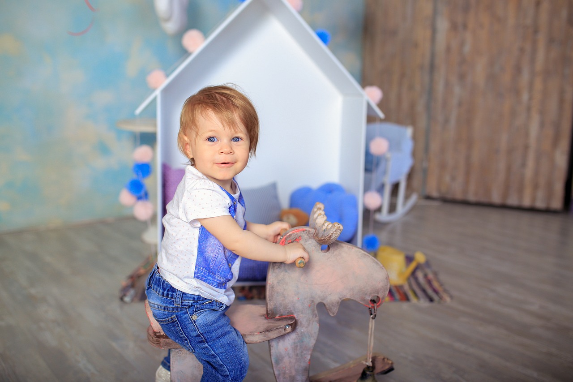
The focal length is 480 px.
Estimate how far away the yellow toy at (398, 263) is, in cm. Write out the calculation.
Edge pixels: (376, 258), (425, 258)
Physical size ~ 24.4 cm
Size in pixels = 425 - 376 = 49 px
Distance from the camera = focal length * physical size / size in pixels = 480 * 24.4 / 49 = 239.0 cm
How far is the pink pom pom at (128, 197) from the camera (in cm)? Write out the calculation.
Edge pixels: (120, 192), (134, 204)
Physical size ~ 8.9 cm
Size in pixels = sqrt((134 - 120)**2 + (204 - 192)**2) = 18 px
Distance from the camera = focal length * physical size / size in pixels = 480 * 8.9 / 18 = 237.3 cm
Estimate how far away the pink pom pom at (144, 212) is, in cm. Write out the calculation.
Edge pixels: (132, 210), (153, 210)
Physical size ~ 9.8 cm
Size in pixels = 153 - 132 = 21 px
Distance from the camera = focal length * physical size / size in pixels = 480 * 9.8 / 21 = 224.0 cm
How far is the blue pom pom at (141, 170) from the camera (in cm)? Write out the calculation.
Edge pixels: (132, 170), (152, 170)
Physical size ~ 8.8 cm
Size in pixels = 152 - 132 = 20 px
Distance from the camera = focal length * physical size / size in pixels = 480 * 8.8 / 20 = 211.2 cm
